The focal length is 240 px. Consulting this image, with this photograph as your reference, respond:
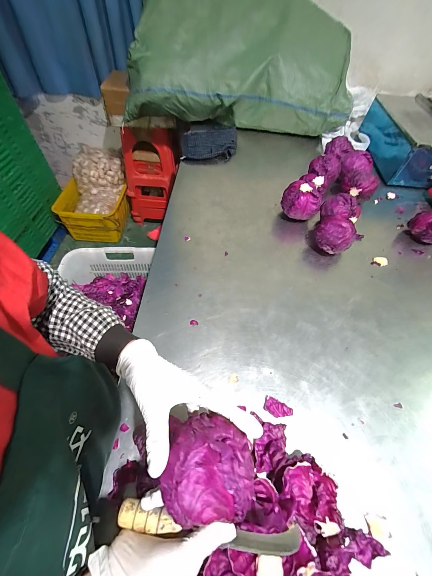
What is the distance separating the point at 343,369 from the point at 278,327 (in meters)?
0.161

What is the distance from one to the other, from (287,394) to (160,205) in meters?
1.571

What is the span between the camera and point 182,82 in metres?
0.999

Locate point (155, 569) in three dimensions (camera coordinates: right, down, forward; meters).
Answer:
(-0.060, 0.269, 0.241)

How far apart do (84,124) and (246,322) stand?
6.083 feet

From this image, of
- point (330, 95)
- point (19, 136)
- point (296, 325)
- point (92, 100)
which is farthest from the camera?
point (92, 100)

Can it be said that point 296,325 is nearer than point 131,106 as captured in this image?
Yes

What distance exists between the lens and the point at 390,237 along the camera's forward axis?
0.797 m

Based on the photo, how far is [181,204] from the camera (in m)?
0.841

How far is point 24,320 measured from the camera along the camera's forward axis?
23.4 centimetres

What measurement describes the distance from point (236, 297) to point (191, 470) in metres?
0.429

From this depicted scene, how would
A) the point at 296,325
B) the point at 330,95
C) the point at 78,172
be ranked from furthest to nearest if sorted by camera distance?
the point at 78,172
the point at 330,95
the point at 296,325

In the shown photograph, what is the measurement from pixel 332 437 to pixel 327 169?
31.96 inches

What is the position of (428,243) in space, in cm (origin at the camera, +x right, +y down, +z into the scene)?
(64.6, -14.1, 76.2)

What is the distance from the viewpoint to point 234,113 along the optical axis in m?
1.087

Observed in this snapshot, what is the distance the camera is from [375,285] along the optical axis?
0.695m

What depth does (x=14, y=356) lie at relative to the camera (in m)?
0.183

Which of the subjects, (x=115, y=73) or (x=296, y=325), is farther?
(x=115, y=73)

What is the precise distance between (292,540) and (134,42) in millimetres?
1587

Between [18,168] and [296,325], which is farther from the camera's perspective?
[18,168]

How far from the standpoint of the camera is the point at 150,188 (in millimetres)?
1577

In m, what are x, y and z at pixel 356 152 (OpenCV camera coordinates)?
(0.503, -0.493, 0.868)

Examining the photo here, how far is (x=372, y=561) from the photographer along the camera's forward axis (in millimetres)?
392
